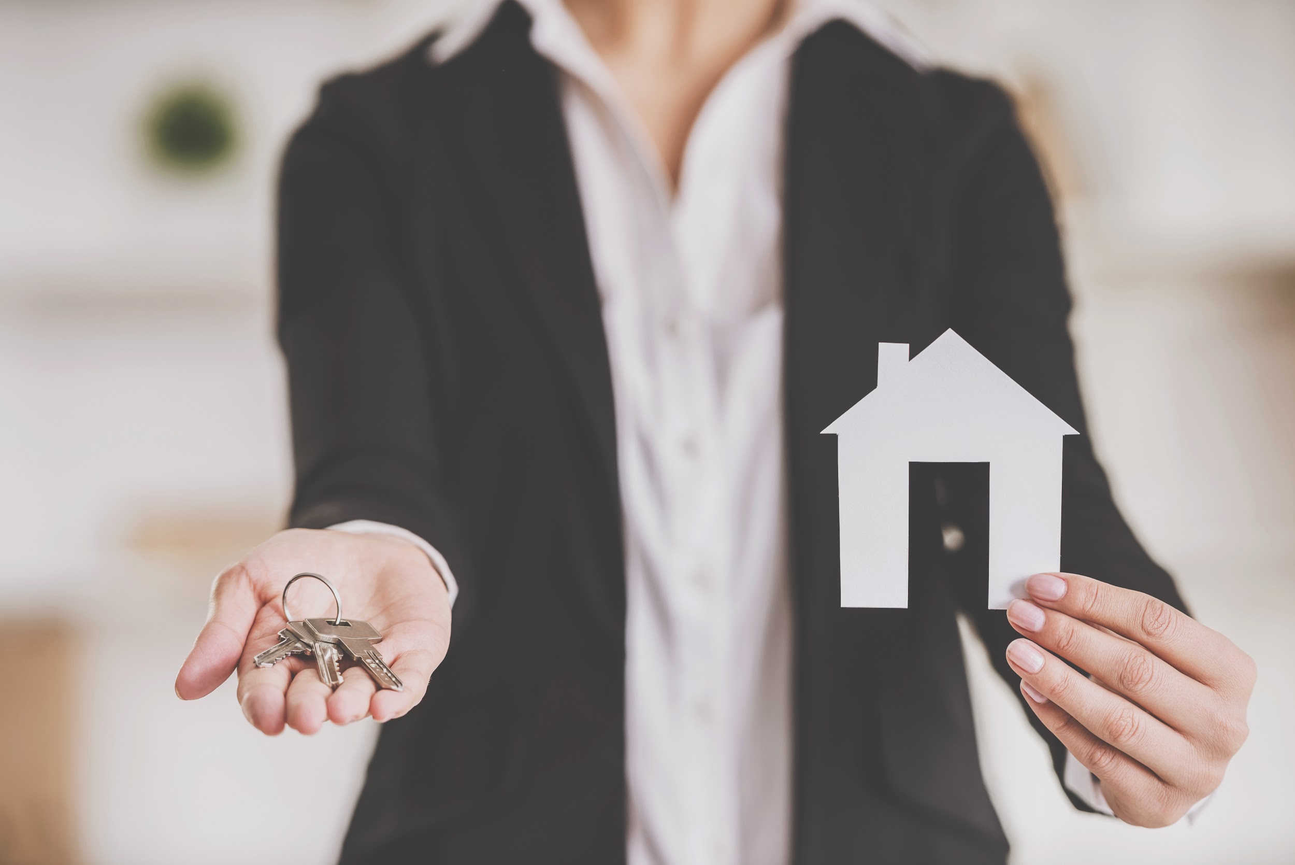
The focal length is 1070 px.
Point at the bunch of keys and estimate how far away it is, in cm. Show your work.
Location: (330, 644)
Endpoints: (284, 628), (403, 684)
Span in the image = √((403 - 284)² + (684 - 628)²) = 132 px
Real span ≈ 4.8 cm
Distance from the camera = focal length · real span / span in the image = 1070 · 4.8 / 132 = 38.9 cm
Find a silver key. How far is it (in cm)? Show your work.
Location: (358, 647)
Endpoints: (307, 619), (403, 684)
Span in the image = √((403 - 307)² + (684 - 619)²) = 116 px
Real span ≈ 4.2 cm
Distance from the camera = focal length · real span / span in the image = 1070 · 4.2 / 116 = 38.7 cm
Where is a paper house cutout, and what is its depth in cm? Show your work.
Location: (946, 431)
Endpoints: (894, 605), (984, 359)
Span in the image = √((984 - 894)² + (605 - 359)²) = 262 px
Real span ≈ 10.4 cm
Distance from the camera = focal length · real span / span in the image = 1070 · 10.4 / 262 = 42.5 cm
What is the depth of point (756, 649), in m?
0.587
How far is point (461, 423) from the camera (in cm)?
57.8
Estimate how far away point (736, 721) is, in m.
0.587
